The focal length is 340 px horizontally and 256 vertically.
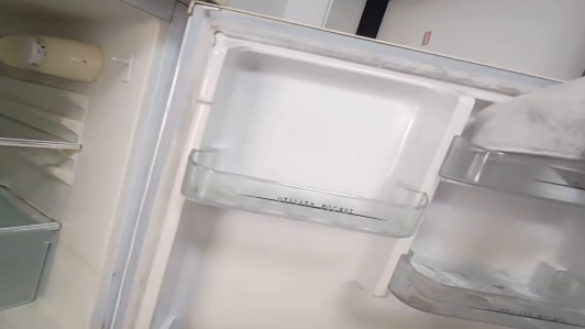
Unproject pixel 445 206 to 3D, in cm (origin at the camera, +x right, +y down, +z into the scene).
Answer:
(16.3, 6.0, 36.3)

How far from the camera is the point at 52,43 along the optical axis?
0.40 meters

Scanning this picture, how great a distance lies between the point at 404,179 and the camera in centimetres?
35.4

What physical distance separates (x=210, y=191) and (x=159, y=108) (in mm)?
178

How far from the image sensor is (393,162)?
1.151ft

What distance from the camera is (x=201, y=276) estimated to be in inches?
14.87

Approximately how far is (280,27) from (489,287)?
40.5 centimetres

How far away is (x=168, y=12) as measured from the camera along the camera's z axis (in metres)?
0.35

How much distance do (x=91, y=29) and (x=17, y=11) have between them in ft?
0.38

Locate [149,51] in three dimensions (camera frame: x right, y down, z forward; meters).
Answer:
(-0.149, -0.156, 0.364)

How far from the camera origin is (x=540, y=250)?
371 millimetres

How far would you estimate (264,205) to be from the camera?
10.26 inches

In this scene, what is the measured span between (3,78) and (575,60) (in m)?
1.38

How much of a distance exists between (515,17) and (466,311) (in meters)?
1.28

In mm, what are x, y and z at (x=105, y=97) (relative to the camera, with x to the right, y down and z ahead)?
(-223, -105, 410)

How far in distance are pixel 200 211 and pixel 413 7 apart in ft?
4.99

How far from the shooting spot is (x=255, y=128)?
0.34 metres

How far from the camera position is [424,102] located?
1.107ft
